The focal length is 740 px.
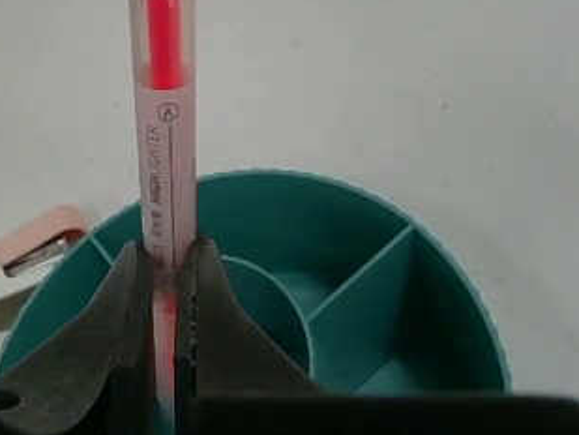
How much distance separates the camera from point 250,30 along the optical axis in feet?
1.33

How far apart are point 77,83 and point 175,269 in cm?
31.8

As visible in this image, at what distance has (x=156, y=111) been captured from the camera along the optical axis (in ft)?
0.36

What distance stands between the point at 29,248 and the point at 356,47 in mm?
191

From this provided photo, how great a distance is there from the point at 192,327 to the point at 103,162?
297mm

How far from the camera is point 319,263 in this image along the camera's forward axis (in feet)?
0.84

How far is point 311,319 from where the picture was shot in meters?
0.20

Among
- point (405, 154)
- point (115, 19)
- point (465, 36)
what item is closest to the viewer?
point (405, 154)

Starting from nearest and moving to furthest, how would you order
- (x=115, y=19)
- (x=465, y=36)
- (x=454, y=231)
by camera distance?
(x=454, y=231)
(x=465, y=36)
(x=115, y=19)

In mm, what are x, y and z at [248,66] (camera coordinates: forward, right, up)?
(392, -22, 81)

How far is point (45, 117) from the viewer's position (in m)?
0.41

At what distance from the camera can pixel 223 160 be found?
36.4 centimetres

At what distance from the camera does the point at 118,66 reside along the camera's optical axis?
415 mm

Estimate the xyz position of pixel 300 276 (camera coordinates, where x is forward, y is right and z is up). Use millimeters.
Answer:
(266, 3, -20)

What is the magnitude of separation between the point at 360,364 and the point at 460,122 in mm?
146

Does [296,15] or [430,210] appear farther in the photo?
[296,15]

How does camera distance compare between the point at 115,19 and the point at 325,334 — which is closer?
the point at 325,334

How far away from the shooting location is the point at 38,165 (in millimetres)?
389

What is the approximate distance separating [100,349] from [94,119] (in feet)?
1.07

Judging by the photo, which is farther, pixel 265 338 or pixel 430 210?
pixel 430 210

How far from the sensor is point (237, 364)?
0.283 feet

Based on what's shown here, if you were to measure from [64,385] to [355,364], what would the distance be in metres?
0.17

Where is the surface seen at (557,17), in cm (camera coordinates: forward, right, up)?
(36.3, 12.7, 9.6)
